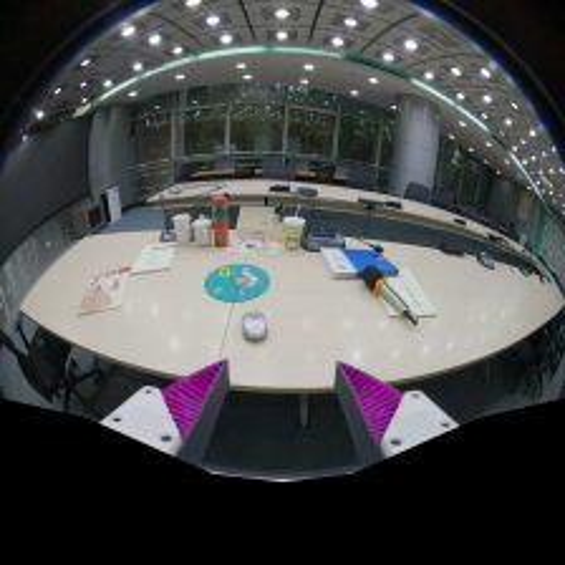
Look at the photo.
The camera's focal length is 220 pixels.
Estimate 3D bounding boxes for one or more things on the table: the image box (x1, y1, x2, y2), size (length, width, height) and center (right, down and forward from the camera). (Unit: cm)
1. silver computer mouse: [242, 313, 267, 341], [7.6, 5.5, 3.0], [-7.0, 11.3, 54.9] cm

